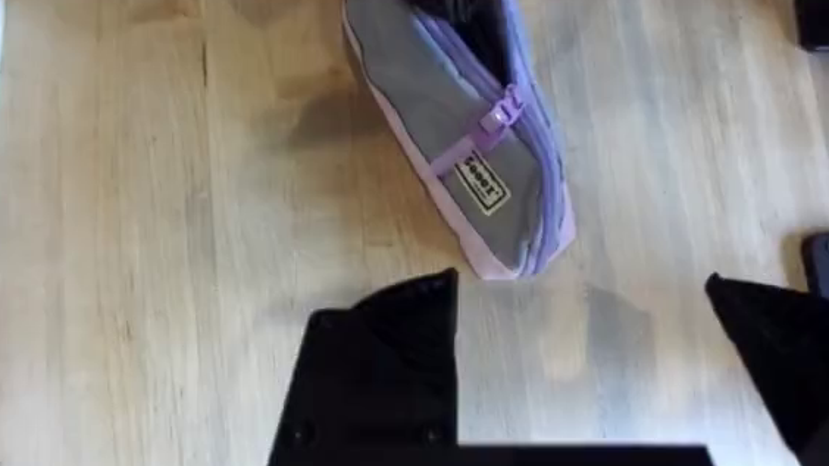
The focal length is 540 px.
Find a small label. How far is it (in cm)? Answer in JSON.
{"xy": [490, 191], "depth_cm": 29.7}
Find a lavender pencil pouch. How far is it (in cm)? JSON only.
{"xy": [444, 69], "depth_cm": 27.2}
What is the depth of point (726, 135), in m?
0.370
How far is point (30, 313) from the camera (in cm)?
32.7
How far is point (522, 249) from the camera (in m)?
0.297
